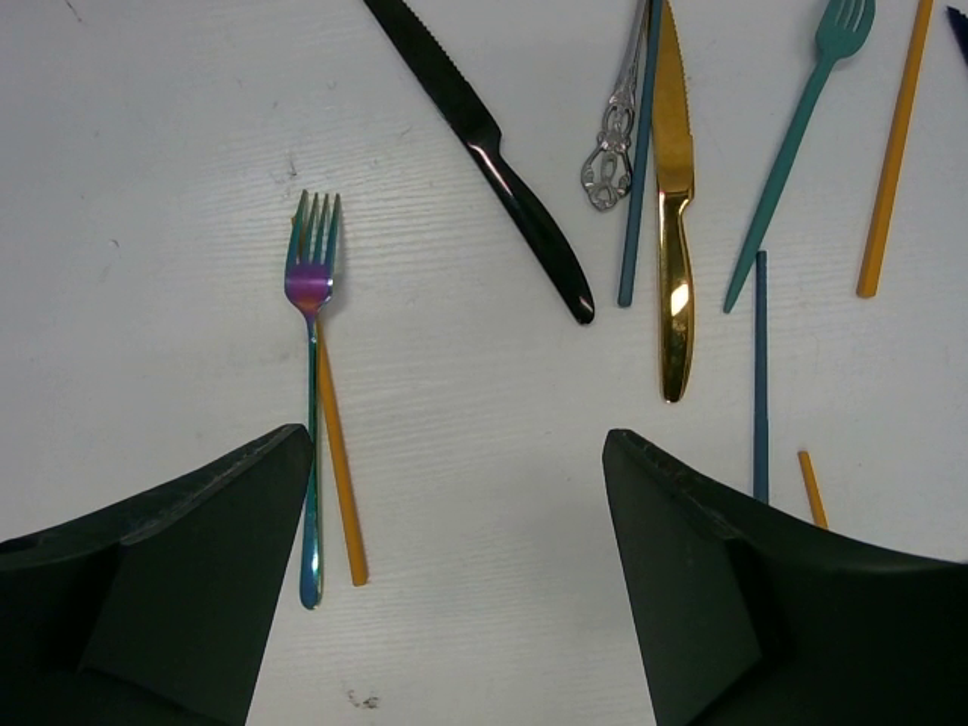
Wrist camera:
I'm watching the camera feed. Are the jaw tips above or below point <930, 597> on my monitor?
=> The jaw tips appear above point <930, 597> in the image.
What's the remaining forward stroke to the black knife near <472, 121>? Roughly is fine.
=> About 19 centimeters, forward only.
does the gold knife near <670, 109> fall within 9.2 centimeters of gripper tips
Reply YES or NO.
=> NO
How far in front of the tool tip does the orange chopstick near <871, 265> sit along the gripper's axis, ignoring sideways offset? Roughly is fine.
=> 15 centimeters or so.
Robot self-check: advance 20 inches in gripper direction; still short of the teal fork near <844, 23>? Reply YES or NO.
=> NO
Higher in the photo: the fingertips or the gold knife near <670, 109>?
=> The gold knife near <670, 109> is higher in the photo.
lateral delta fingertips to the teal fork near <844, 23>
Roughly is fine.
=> 18 centimeters to the right or so.
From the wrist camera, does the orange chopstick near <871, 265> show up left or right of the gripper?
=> Easy: right.
